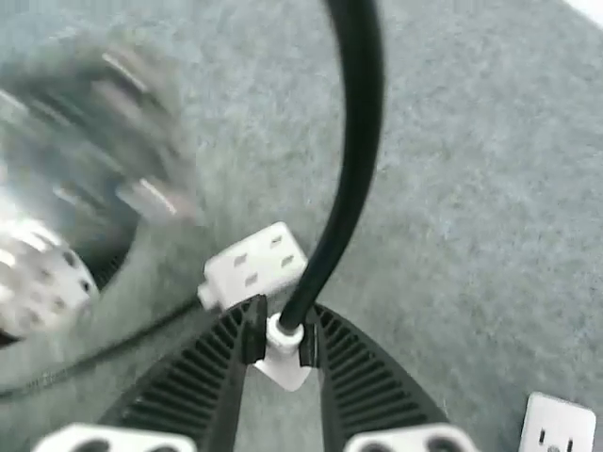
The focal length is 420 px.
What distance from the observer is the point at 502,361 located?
0.797ft

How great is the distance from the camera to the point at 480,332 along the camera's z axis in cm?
24.6

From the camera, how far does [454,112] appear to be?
28.3cm

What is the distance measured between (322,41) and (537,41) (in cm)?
15.6

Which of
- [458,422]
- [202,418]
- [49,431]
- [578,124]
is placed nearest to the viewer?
[202,418]

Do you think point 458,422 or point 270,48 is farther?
point 270,48

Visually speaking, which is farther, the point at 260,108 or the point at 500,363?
the point at 260,108

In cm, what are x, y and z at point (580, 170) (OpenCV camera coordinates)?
(17.8, -3.7, 28.2)

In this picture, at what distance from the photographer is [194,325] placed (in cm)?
22.9

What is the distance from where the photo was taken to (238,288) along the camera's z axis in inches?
8.54

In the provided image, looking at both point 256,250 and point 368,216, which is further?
point 368,216

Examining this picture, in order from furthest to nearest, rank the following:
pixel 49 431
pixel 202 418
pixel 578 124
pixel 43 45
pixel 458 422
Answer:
pixel 578 124
pixel 43 45
pixel 458 422
pixel 49 431
pixel 202 418

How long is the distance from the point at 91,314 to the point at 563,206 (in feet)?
0.945

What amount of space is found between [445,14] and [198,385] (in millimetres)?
306

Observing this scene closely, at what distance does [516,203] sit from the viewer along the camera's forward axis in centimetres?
27.0

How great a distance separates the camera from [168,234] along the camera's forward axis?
0.241 meters

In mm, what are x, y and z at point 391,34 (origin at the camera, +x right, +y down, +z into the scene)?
(55, -132, 293)

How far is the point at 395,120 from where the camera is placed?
0.276 metres

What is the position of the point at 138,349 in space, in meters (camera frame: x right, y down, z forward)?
(-0.090, 0.065, 0.223)

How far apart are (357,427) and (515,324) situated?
0.203 meters

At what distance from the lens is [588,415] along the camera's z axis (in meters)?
0.220

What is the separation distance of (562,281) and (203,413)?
0.249m

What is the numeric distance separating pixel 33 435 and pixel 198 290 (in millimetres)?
104
